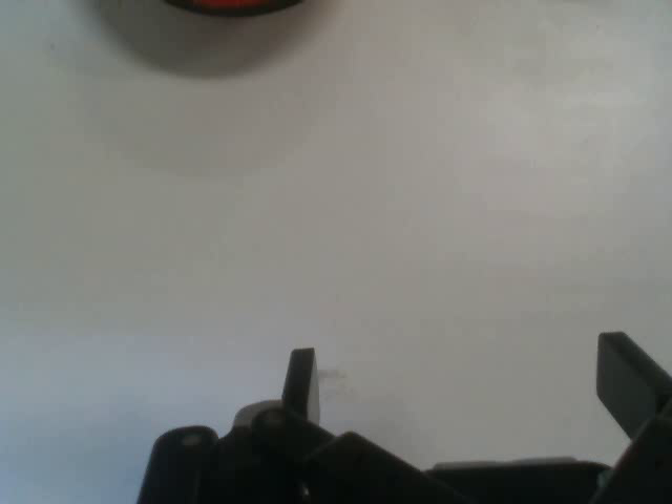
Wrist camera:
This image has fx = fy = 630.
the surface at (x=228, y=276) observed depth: 35.6 cm
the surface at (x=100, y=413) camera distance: 35.7 cm
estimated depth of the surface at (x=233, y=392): 35.8 cm
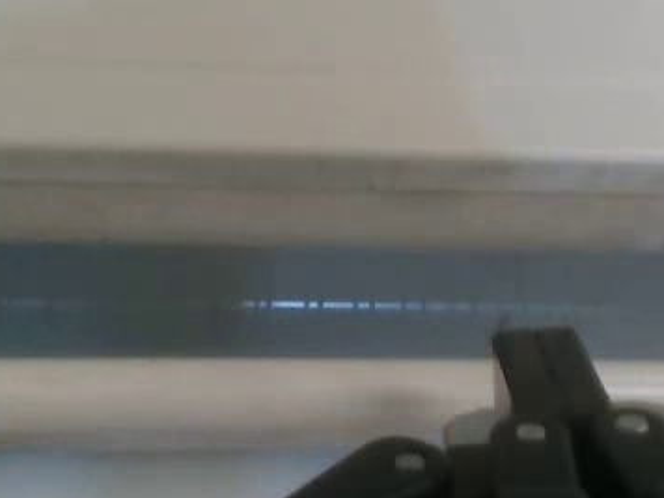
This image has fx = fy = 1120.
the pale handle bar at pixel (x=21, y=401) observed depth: 23.3 cm
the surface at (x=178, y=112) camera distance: 24.2 cm
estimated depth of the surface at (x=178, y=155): 24.1 cm
